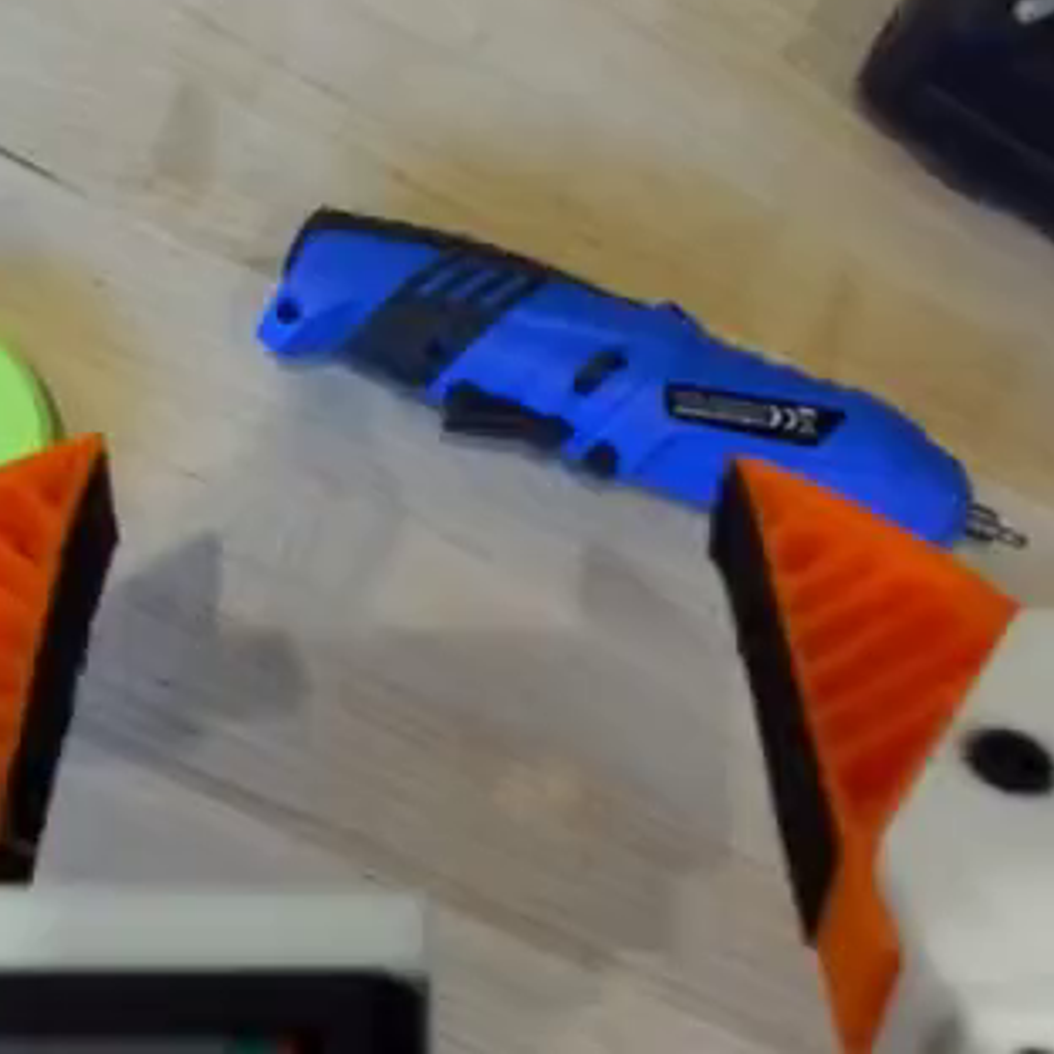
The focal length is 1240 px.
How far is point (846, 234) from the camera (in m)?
0.401
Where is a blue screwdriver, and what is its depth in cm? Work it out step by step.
Position in the image: (616, 390)
Opposite edges: (282, 275), (974, 506)
Span in the image = √((974 - 282)² + (506 - 275)²) = 730 px
Physical span ≈ 20.1 cm
Depth = focal length × physical span / span in the image = 1240 × 20.1 / 730 = 34.1 cm
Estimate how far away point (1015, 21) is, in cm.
35.6
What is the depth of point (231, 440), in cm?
35.2
